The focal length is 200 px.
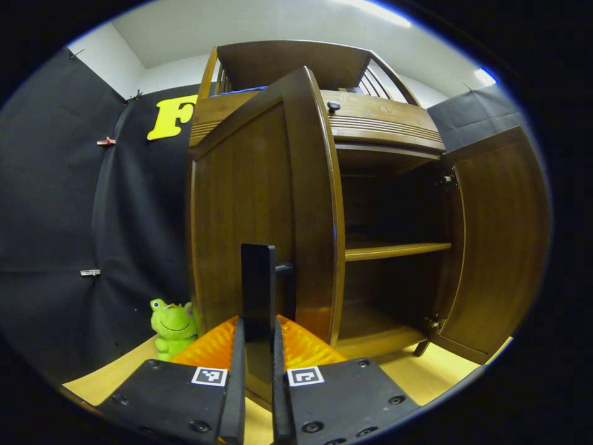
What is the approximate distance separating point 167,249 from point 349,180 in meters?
0.828

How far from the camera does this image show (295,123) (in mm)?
156

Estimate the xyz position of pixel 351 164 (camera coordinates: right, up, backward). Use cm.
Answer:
(15.4, 17.5, -50.3)

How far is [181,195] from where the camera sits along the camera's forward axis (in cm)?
74.6

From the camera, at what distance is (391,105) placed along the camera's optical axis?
1.170 ft

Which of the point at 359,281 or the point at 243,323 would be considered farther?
the point at 359,281

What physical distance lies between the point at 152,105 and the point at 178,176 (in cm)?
58.9

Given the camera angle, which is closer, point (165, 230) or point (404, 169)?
point (404, 169)

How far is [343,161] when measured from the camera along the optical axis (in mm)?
459

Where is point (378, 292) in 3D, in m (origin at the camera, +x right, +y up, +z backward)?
(0.361, -0.324, -0.736)

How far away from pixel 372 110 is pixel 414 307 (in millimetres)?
649

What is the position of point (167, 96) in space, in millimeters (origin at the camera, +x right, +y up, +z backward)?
(-691, 854, -736)

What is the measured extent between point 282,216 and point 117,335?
114.6 cm

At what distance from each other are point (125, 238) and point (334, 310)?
0.958 meters

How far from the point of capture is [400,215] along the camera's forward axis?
1.947ft

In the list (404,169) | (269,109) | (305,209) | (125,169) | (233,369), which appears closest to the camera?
(233,369)

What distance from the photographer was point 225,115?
32.9cm

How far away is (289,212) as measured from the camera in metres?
0.164

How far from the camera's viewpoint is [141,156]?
2.243ft

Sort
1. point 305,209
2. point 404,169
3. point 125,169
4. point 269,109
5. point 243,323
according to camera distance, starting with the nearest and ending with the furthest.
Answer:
1. point 243,323
2. point 305,209
3. point 269,109
4. point 404,169
5. point 125,169

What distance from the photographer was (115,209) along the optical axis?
0.630 meters

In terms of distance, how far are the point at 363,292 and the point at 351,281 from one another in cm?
8.5

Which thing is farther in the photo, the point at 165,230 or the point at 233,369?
the point at 165,230
